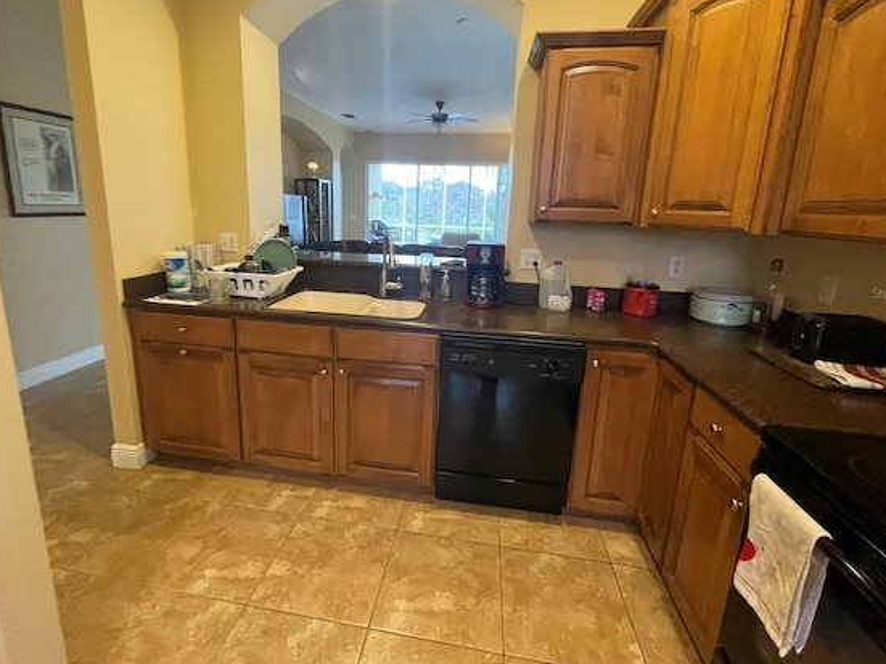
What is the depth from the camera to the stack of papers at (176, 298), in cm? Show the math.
Edges: (142, 300), (210, 300)
Actual size parallel to the image plane ≈ 33.3 cm
Size in pixels = 210 - 142 = 68 px
Focal length ≈ 440 px
Depth = focal length × actual size / size in pixels = 440 × 33.3 / 68 = 215.5 cm
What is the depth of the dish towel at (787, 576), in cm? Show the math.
Edges: (761, 473), (782, 657)
Actual size parallel to the image plane ≈ 39.5 cm
Size in pixels = √((782 - 761)² + (657 - 473)²) = 185 px
Depth = focal length × actual size / size in pixels = 440 × 39.5 / 185 = 93.9 cm
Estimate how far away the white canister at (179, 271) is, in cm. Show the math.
Edges: (175, 250), (180, 292)
Actual size parallel to the image plane ≈ 22.3 cm
Size in pixels = √((180 - 175)² + (292 - 250)²) = 42 px
Depth = focal length × actual size / size in pixels = 440 × 22.3 / 42 = 233.6 cm
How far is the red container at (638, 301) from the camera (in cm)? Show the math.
Edges: (622, 301), (658, 301)
Actual size parallel to the image plane ≈ 17.7 cm
Size in pixels = 658 - 622 = 36 px
Depth = focal length × actual size / size in pixels = 440 × 17.7 / 36 = 216.3 cm
